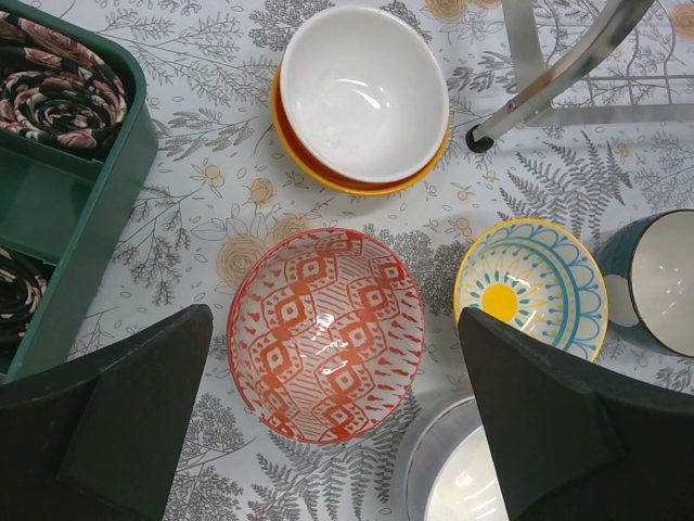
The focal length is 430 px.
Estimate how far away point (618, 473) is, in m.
0.066
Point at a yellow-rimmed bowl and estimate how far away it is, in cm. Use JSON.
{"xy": [528, 274], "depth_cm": 34.1}
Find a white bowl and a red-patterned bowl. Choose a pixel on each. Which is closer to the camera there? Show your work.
White bowl: pixel (364, 92), depth: about 31.6 cm
Red-patterned bowl: pixel (326, 319), depth: about 28.0 cm
Compare the depths: 28.0 < 31.6
Closer: red-patterned bowl
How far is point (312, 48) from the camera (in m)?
0.275
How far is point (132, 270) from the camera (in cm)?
29.8
